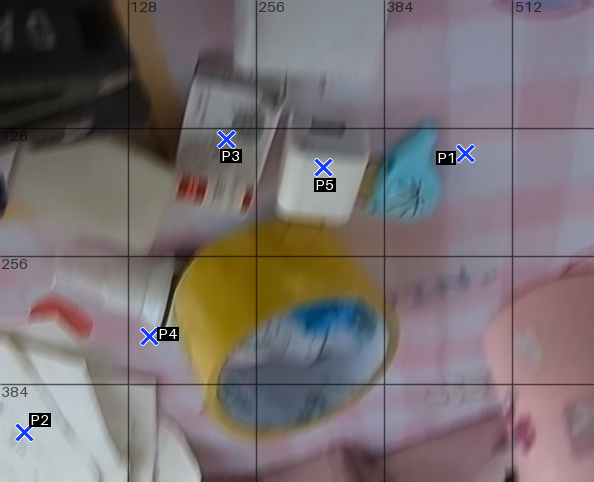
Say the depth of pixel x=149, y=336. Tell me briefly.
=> It's 31.4cm away.
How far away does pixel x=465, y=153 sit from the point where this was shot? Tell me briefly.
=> 22.7cm or so.
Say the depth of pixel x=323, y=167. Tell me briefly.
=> Its depth is about 19.9cm.
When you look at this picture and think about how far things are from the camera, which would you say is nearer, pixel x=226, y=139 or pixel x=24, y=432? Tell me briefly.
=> pixel x=226, y=139
